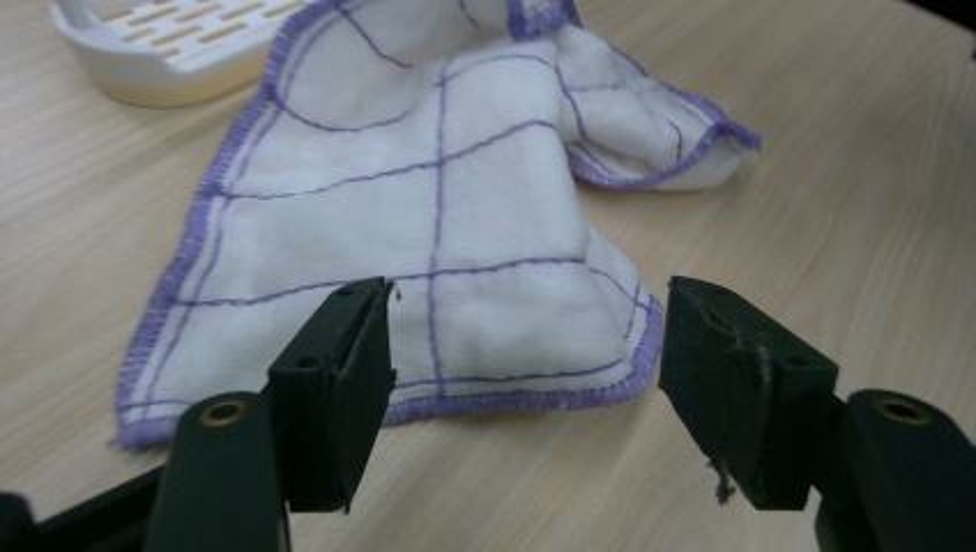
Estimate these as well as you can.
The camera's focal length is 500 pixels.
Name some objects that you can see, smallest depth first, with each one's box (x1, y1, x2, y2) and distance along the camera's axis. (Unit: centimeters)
- white purple cloth: [117, 0, 760, 448], 17.6 cm
- white plastic soap dish: [51, 0, 311, 108], 18.7 cm

